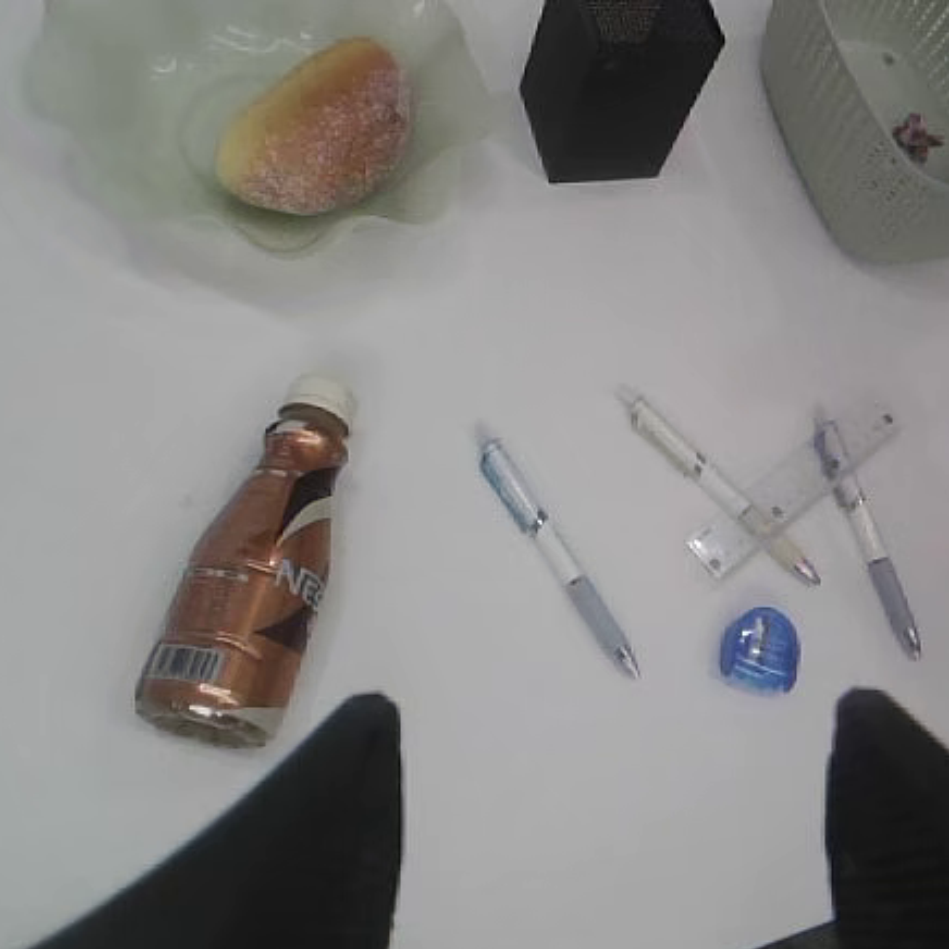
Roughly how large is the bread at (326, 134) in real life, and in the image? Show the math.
Actual size ≈ 10.5 cm
Edge pixels: (245, 201), (402, 73)
Size in pixels = sqrt((402 - 245)^2 + (201 - 73)^2) = 203 px
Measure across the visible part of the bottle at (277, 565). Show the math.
Actual size ≈ 5.3 cm
Edge pixels: (203, 537), (325, 584)
Size in pixels = sqrt((325 - 203)^2 + (584 - 537)^2) = 131 px
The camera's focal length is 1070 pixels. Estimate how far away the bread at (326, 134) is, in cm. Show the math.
Depth = focal length * actual size / size in pixels = 1070 * 10.5 / 203 = 55.3 cm
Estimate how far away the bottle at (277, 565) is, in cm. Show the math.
Depth = focal length * actual size / size in pixels = 1070 * 5.3 / 131 = 43.3 cm
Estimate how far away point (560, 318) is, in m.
0.592
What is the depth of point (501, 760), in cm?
49.0
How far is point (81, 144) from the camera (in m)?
0.510
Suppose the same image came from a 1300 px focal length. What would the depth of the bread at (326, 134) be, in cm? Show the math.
Depth = focal length * actual size / size in pixels = 1300 * 10.5 / 203 = 67.2 cm
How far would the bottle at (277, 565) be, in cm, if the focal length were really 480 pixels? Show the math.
Depth = focal length * actual size / size in pixels = 480 * 5.3 / 131 = 19.4 cm
